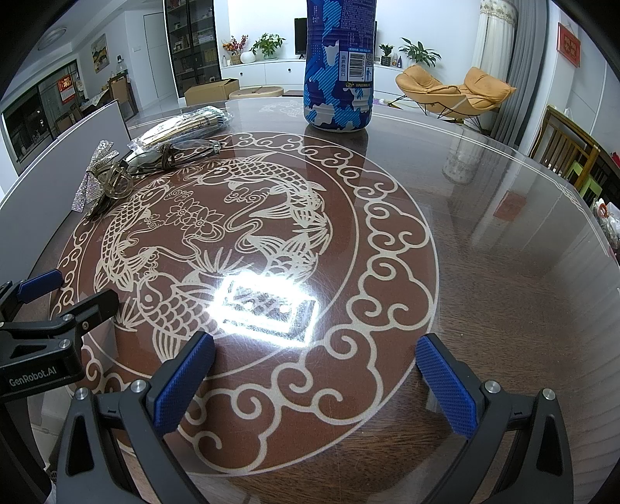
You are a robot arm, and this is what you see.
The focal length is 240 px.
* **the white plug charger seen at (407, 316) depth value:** Can't see any white plug charger
